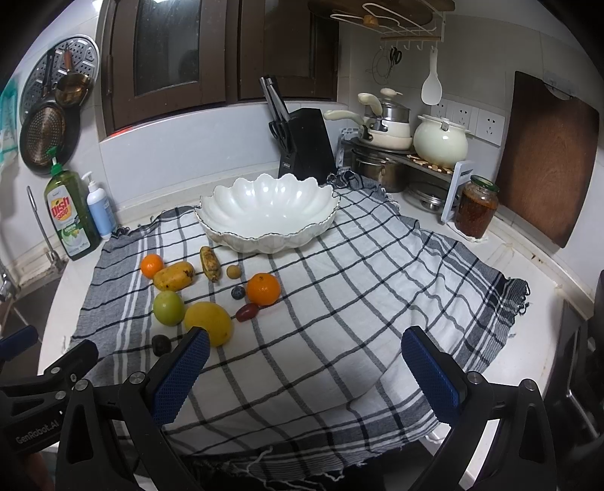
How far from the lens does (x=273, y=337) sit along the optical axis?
0.281 meters

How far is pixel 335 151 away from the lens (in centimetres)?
69.6

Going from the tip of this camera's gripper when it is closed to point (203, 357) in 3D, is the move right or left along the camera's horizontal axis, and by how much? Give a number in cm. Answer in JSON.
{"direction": "left", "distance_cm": 4.9}

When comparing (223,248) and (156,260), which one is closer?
(156,260)

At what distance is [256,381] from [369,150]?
0.640 metres

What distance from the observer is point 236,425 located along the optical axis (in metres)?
0.190

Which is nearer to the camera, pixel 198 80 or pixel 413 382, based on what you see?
pixel 413 382

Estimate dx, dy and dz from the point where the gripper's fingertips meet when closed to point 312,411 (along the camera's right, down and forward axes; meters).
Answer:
(0.007, 0.126, 0.082)

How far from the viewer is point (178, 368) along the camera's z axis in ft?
0.241

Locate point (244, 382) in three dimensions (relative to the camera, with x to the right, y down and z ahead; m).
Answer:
(-0.069, 0.138, 0.231)

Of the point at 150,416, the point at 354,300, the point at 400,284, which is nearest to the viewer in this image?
the point at 150,416

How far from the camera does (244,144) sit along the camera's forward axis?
0.598 m

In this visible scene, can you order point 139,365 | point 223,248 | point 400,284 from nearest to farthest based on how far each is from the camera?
point 139,365
point 400,284
point 223,248

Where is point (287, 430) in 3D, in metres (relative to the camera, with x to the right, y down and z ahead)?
(-0.018, 0.178, 0.196)

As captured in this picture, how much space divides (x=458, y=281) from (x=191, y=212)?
0.616 metres

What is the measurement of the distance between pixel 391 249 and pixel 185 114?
60.6 centimetres

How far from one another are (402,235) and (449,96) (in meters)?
0.500

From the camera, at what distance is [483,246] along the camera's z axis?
0.461 meters

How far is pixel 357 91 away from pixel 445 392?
0.871m

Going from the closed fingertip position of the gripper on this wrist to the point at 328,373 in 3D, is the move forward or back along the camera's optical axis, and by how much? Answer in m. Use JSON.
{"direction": "forward", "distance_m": 0.115}

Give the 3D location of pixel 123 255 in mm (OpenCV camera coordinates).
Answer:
(-404, -9, 401)

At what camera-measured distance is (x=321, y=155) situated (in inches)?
24.02

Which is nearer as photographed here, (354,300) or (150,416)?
(150,416)

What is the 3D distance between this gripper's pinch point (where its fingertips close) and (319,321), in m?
0.179

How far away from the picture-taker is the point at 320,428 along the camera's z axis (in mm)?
199

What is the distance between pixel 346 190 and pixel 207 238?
1.345ft

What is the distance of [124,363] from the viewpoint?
22.1 cm
